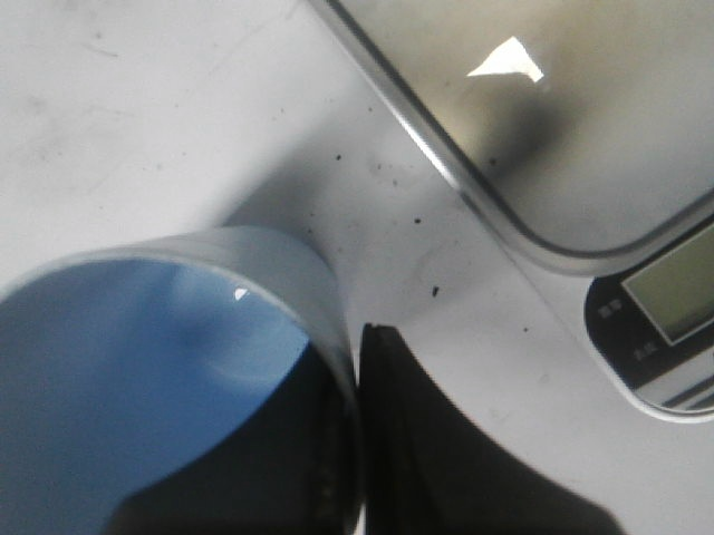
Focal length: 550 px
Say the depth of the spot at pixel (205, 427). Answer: 0.166 meters
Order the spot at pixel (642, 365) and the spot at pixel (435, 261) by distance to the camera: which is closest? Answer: the spot at pixel (642, 365)
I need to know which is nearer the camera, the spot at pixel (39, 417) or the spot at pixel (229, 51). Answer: the spot at pixel (39, 417)
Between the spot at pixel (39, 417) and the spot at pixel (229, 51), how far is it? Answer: 0.110 meters
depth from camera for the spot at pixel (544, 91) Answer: 0.117 meters
